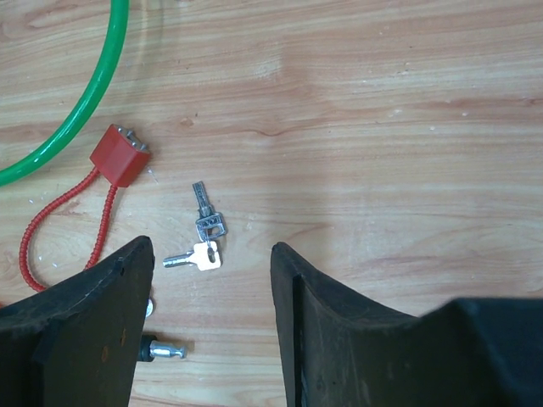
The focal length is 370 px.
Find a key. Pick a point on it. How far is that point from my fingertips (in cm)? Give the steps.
Where the fingertips would meet: at (209, 245), depth ~ 14.9 cm
Key: at (204, 258), depth ~ 24.4 cm
Forward = object depth - fingertip depth = 24.4 - 14.9 = 9.5 cm
Right of the fingertips ~ -0.7 cm
Down from the fingertips ~ 2.0 cm
Distance = sqrt(forward**2 + right**2 + down**2) = sqrt(9.5**2 + (-0.7)**2 + 2.0**2) = 9.7 cm
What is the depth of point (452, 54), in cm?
21.6
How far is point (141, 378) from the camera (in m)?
0.254
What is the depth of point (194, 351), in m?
0.245
